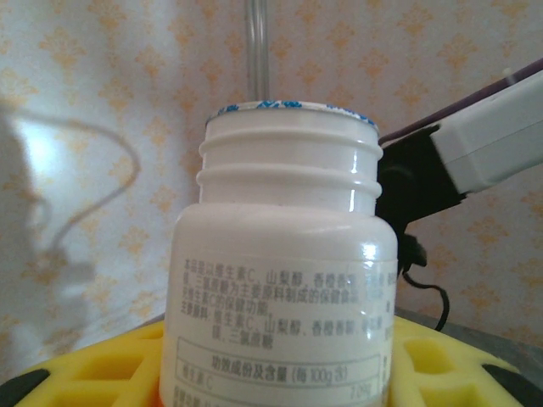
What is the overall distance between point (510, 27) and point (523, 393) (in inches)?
25.66

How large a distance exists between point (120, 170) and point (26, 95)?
16.4cm

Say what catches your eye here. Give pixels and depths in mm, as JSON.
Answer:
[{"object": "bottle", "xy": [288, 280], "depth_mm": 53}]

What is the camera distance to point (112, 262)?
22.15 inches

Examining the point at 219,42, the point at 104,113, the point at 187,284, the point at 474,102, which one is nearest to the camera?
the point at 187,284

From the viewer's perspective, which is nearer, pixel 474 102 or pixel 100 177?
pixel 474 102

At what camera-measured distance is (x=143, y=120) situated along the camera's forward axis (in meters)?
0.579

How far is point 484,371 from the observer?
0.198ft

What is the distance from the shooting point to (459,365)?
6.2cm

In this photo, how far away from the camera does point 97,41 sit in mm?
504

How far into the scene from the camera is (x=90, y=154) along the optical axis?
0.513 meters

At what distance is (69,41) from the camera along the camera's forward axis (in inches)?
18.64

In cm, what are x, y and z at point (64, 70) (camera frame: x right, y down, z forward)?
(-29.0, -19.0, 47.1)

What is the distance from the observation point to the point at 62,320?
0.506 metres

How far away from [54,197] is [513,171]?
0.539 metres

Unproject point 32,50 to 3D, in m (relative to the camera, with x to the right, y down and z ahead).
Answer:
(-0.311, -0.204, 0.439)

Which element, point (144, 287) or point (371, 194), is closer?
point (371, 194)

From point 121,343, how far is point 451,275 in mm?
679
